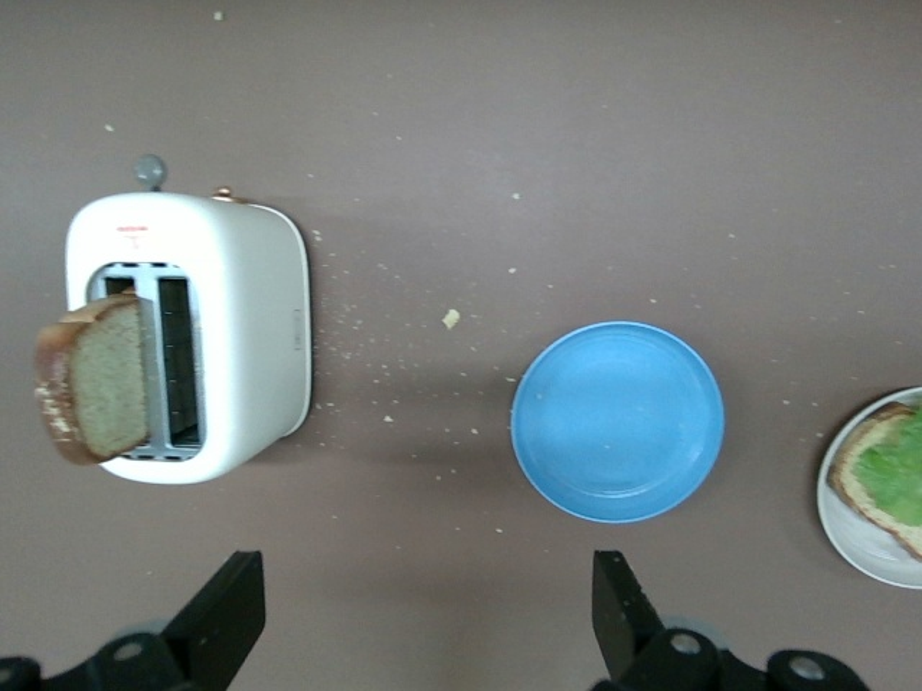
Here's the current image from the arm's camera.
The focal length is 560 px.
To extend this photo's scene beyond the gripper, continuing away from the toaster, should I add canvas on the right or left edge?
Right
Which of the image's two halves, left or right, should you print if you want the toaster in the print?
Left
